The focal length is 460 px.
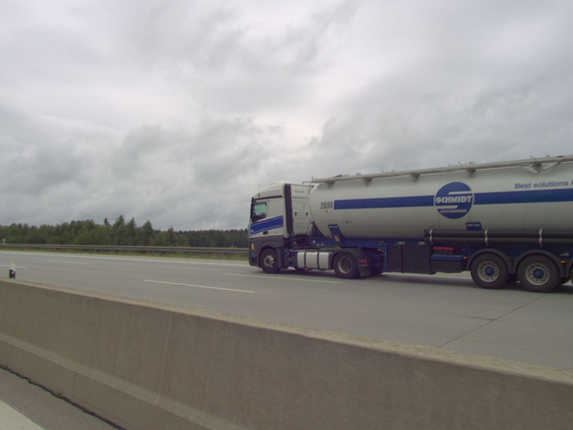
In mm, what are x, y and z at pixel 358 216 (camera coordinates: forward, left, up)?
(17679, -2787, -64)

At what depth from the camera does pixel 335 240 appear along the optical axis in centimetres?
1798

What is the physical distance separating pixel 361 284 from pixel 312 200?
411 cm

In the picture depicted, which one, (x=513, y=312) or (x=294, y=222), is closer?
(x=513, y=312)

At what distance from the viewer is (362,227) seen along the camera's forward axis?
17.7 meters

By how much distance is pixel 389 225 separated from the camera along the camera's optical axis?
15.8 meters

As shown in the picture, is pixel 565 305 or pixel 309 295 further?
pixel 309 295

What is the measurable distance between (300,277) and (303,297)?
5506mm

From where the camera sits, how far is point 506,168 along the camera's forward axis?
13.7 m

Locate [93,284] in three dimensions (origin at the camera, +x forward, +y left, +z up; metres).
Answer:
(16.67, 7.03, -2.47)

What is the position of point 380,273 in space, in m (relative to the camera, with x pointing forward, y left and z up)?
(16.68, -3.43, -2.06)

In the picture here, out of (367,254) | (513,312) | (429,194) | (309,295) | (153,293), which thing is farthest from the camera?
(367,254)

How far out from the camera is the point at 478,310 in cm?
1004

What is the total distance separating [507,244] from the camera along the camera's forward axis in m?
13.7

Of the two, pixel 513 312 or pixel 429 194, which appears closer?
pixel 513 312

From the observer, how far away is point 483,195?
13.7 m

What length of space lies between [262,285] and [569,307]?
880 centimetres

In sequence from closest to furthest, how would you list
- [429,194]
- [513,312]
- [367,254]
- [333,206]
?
[513,312] → [429,194] → [367,254] → [333,206]

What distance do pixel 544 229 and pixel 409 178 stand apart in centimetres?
440

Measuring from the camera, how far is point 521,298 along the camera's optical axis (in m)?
11.7

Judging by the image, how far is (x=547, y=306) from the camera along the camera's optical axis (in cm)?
1035

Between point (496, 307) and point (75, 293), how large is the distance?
11.8 metres

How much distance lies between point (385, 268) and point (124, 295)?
8571 mm
